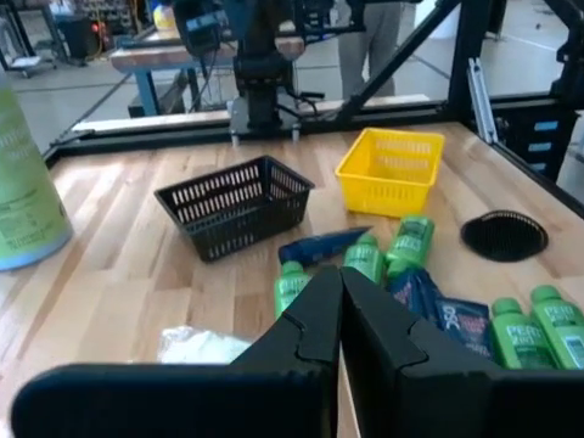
the green bottle located at (579, 352) horizontal offset from tool tip - 18.5 cm to the right.
the black disc located at (504, 236) lateral offset relative to the gripper - 20.7 cm to the right.
the black basket located at (252, 186) lateral side vs the fingertips - Left.
Wrist-cam up/down from the tool axis toward the green bottle located at (579, 352) - Down.
the black basket located at (252, 186) approach depth from the jaw tips - 41.0 cm.
